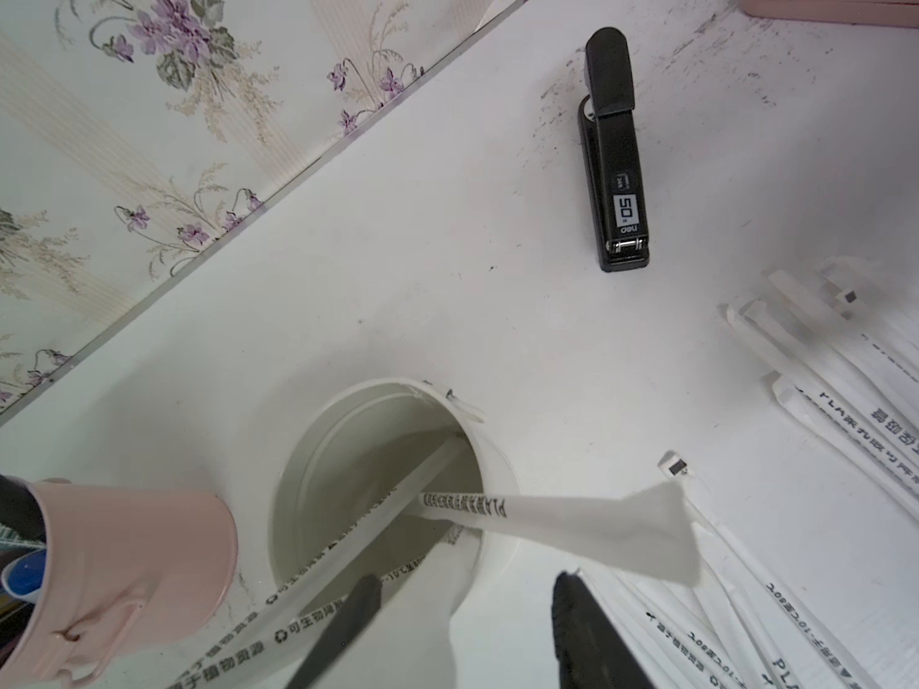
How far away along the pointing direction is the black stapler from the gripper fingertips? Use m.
0.245 m.

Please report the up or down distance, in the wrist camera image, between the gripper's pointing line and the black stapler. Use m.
0.092 m up.

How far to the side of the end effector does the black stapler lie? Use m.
0.087 m right.

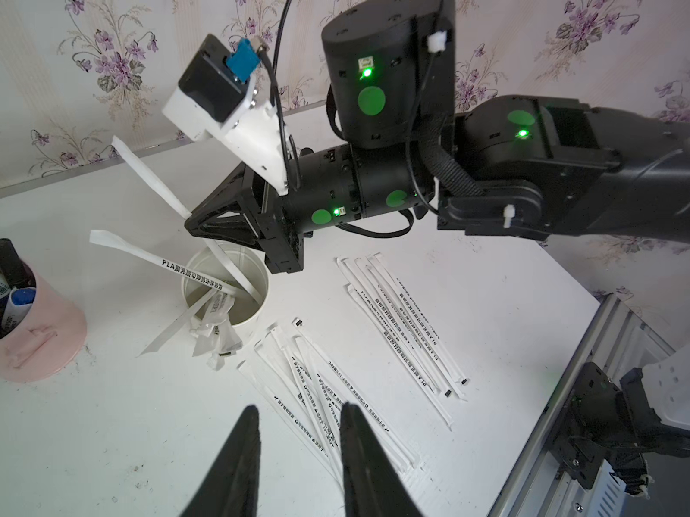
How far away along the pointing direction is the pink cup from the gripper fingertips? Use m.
0.156 m.

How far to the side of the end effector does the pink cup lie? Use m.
0.256 m left.

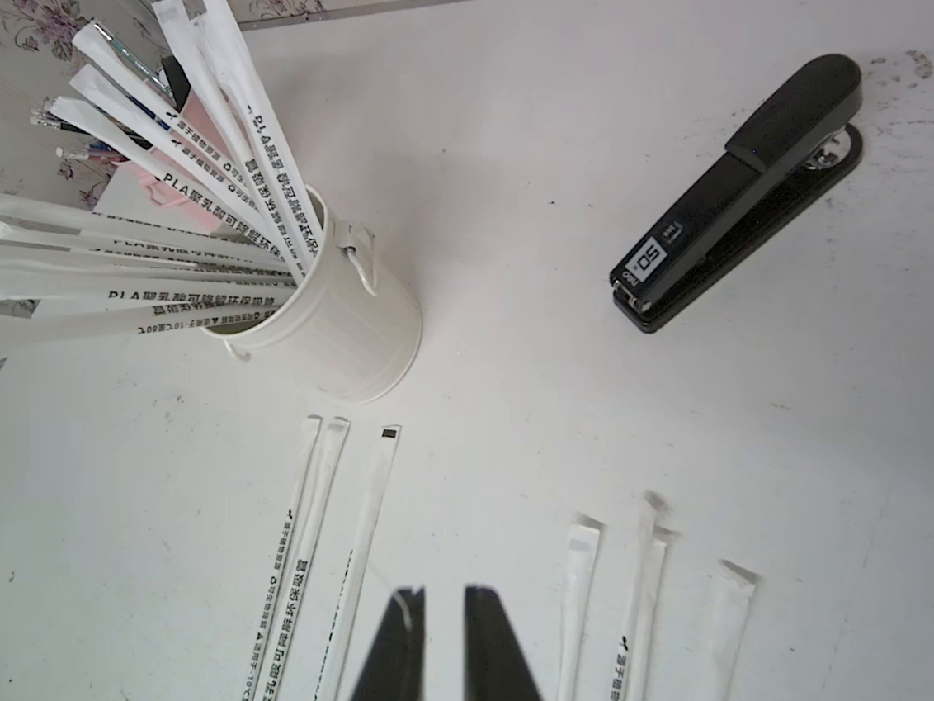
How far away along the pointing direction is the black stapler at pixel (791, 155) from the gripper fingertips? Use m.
0.207 m.

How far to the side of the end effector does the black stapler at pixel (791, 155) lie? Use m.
0.171 m right.

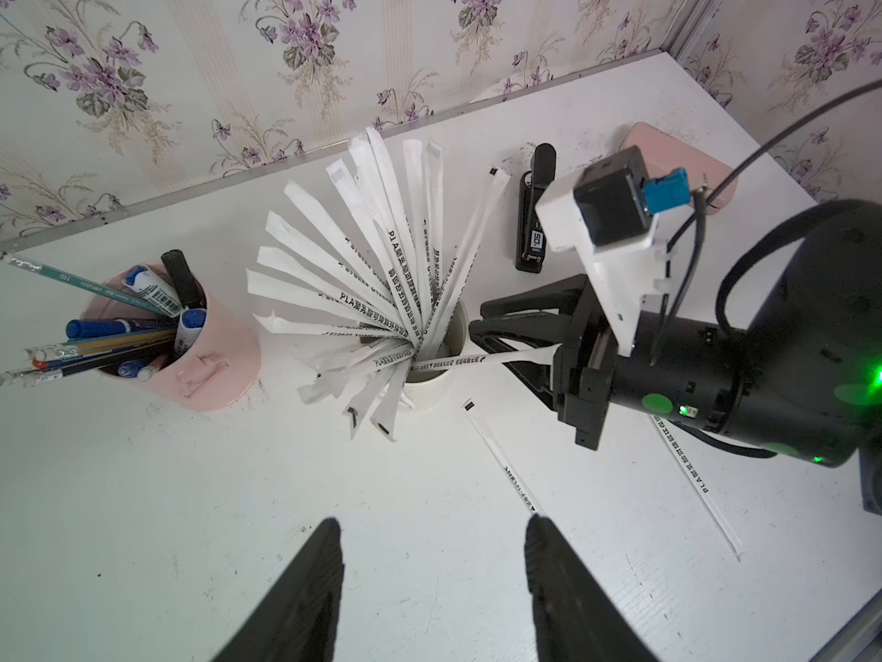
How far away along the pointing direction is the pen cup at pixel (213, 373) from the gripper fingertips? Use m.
0.206 m.

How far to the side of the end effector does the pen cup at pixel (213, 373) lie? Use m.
0.198 m left.

